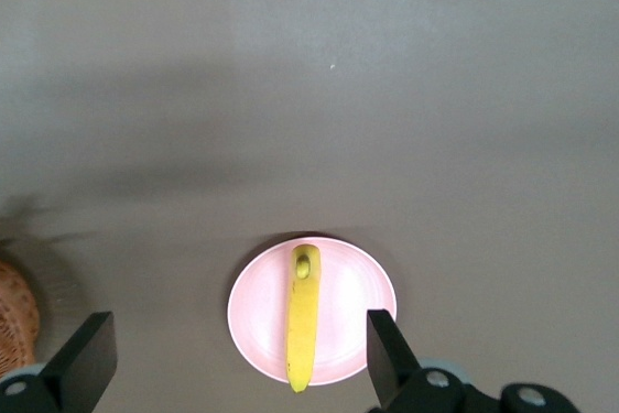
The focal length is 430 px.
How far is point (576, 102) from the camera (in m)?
0.461
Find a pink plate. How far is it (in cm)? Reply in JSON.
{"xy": [356, 286], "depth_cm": 50.5}
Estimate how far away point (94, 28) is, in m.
0.441
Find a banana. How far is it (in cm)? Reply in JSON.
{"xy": [304, 275], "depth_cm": 45.1}
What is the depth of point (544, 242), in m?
0.502
